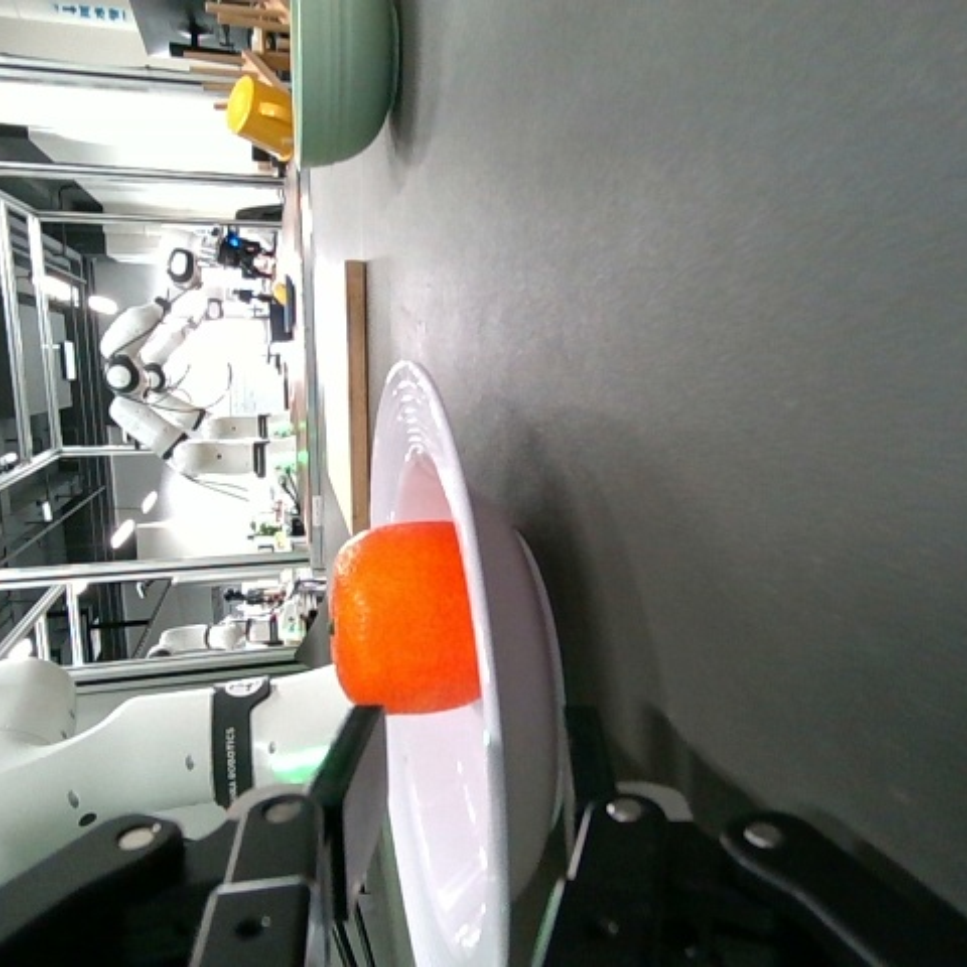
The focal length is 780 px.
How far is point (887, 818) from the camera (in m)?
0.105
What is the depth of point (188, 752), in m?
0.723
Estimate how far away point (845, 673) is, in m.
0.112
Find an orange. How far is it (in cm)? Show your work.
Position in the image: (403, 645)
Endpoints: (391, 524), (410, 713)
Size in the image = sqrt((410 - 391)**2 + (713 - 524)**2) = 190 px
Real size ~ 5.7 cm
Depth = focal length * real size / size in the image = 780 * 5.7 / 190 = 23.4 cm
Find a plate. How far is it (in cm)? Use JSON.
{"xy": [462, 857], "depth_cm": 27.7}
